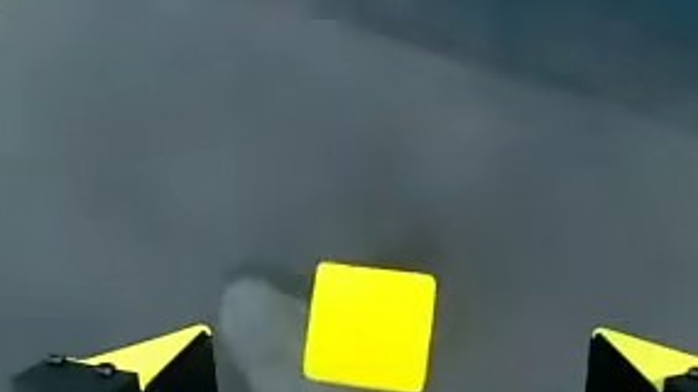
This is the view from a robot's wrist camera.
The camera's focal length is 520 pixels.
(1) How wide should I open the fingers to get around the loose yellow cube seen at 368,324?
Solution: Just about 32 millimetres.
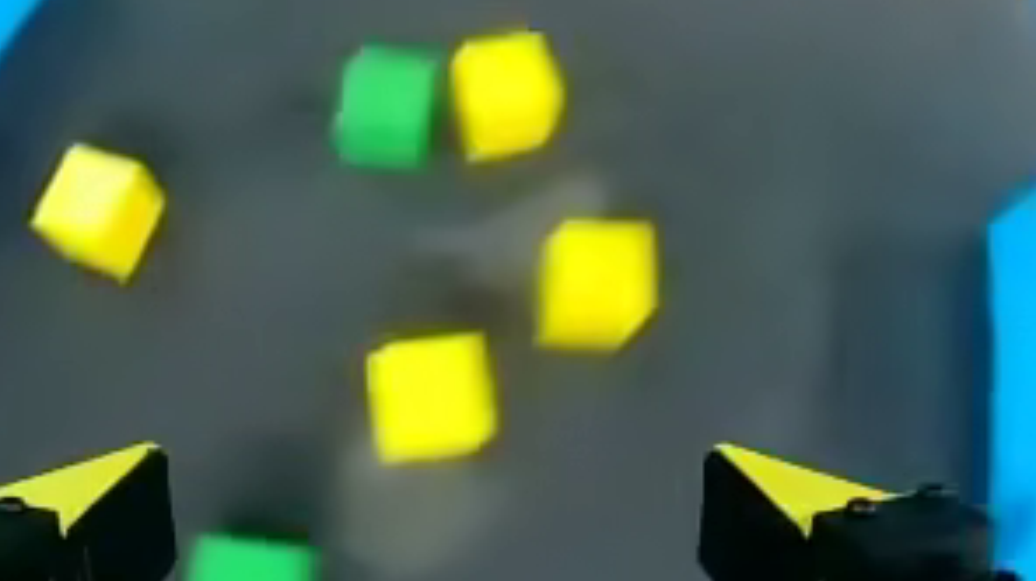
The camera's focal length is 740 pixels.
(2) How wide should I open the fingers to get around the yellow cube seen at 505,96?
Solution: Just about 39 millimetres.
